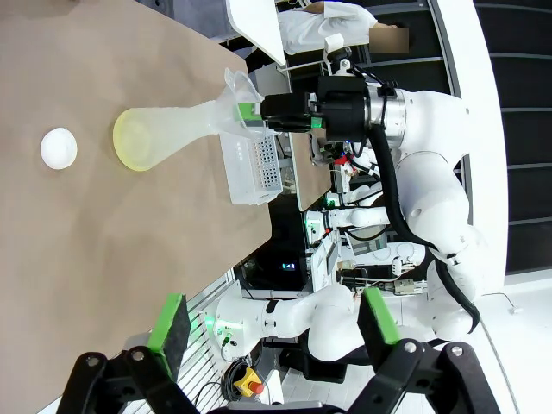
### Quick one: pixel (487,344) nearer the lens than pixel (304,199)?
no

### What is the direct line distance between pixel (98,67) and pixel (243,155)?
0.50 m

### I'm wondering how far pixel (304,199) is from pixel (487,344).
3.00 m

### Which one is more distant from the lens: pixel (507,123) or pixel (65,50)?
pixel (507,123)

